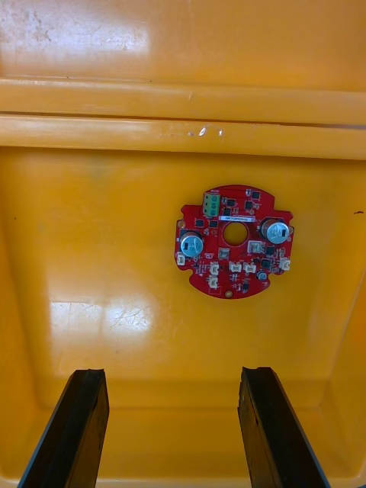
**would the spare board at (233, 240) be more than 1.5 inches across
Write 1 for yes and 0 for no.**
1

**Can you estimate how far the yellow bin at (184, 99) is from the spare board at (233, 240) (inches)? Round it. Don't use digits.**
Five inches

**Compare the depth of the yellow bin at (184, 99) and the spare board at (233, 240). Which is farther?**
The spare board

